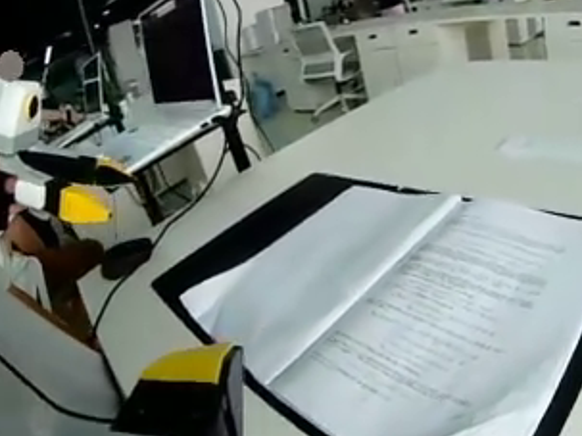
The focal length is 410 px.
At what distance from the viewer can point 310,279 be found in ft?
1.357

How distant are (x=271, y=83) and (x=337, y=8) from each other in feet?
5.918

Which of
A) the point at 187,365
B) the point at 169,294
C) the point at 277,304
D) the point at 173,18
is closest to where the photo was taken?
the point at 187,365

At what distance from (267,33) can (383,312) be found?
4.042m

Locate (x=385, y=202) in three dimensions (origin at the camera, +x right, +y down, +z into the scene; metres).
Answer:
(0.118, -0.019, 0.501)

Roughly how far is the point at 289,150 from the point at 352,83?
2.920 meters

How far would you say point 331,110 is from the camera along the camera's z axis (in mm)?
3600

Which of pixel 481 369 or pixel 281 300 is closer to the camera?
pixel 481 369

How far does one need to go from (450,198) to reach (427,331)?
0.198 m

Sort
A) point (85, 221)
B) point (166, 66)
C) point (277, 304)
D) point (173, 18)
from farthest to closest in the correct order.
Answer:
point (166, 66) > point (173, 18) > point (277, 304) > point (85, 221)

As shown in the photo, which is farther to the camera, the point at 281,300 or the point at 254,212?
the point at 254,212

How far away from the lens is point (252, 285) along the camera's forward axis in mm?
445

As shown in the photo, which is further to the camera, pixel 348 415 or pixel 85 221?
pixel 85 221

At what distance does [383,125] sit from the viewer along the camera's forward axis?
77.7cm

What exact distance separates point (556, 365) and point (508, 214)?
0.195m

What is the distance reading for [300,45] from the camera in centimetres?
347.3

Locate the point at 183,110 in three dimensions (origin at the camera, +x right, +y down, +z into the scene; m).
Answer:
(-0.228, -0.208, 0.791)

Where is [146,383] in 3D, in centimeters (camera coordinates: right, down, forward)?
(-5.5, 5.8, 13.0)

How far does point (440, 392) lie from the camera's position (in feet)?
0.786

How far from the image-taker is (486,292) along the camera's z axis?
0.299 m

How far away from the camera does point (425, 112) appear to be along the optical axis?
0.777 metres

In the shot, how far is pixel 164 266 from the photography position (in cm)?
55.9

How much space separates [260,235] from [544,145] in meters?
0.424
